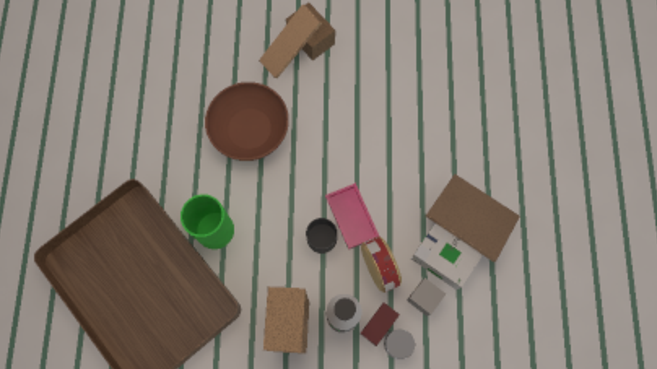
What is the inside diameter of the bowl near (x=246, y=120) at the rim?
Approx. 14 cm.
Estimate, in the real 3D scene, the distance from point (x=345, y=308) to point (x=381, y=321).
Approx. 15 cm.
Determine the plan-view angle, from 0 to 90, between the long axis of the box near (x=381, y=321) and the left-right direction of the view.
Approx. 52 deg.
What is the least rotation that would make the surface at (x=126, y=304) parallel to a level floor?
Approx. 0 deg.
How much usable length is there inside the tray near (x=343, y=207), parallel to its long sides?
Approx. 9 cm.
